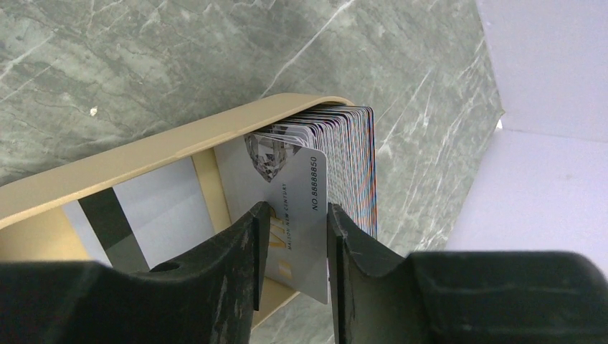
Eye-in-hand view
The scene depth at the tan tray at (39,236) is 11.9 cm.
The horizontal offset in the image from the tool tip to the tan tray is 9.9 cm left.
